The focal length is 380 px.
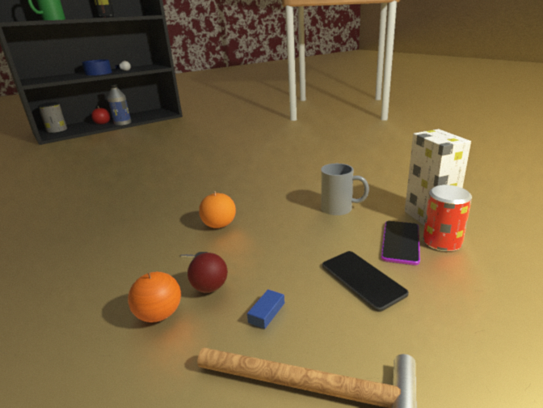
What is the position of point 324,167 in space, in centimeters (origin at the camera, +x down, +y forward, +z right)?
(-8.3, 86.8, 12.3)

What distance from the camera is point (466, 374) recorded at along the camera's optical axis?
0.472 m

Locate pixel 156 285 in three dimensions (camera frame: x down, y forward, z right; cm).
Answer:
(12.1, 57.4, -17.0)

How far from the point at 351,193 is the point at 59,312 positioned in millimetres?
602

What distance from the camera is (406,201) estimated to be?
0.838 m

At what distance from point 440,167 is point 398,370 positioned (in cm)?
41.1

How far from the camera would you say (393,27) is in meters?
1.379

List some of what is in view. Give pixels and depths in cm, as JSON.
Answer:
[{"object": "ball", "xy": [207, 272], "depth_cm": 61.7}, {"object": "mug", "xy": [339, 189], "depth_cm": 83.0}, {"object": "box", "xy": [434, 167], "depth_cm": 72.9}, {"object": "phone", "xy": [365, 281], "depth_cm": 63.6}]

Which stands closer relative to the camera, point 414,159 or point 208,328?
point 208,328

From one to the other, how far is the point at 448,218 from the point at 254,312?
0.386 meters

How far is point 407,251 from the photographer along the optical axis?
704 millimetres

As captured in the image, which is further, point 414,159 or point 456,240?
point 414,159

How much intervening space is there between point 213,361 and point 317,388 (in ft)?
0.456

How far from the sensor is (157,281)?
0.580m

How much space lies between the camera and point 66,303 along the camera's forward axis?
2.160ft

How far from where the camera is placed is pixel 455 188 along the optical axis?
2.298 feet

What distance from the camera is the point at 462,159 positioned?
2.369 feet
